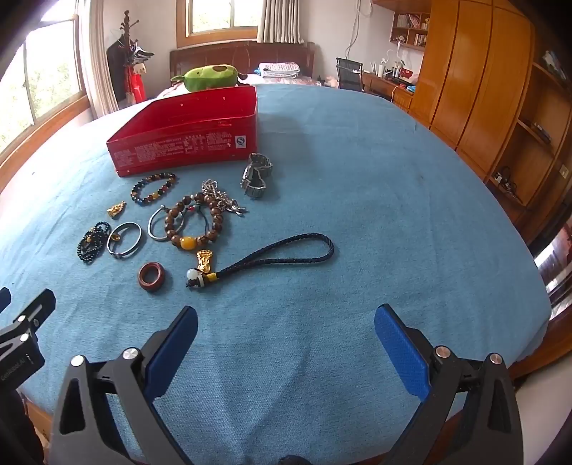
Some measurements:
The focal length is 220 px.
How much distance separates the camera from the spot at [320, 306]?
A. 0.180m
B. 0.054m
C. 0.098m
A. 0.180m
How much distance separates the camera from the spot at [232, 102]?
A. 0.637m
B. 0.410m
B. 0.410m
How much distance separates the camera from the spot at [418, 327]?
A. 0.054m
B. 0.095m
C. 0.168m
C. 0.168m
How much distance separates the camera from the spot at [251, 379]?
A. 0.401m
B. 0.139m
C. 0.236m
B. 0.139m
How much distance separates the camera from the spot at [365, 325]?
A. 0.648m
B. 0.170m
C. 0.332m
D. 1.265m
B. 0.170m
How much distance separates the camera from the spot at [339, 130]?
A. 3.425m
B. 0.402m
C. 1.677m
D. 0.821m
B. 0.402m
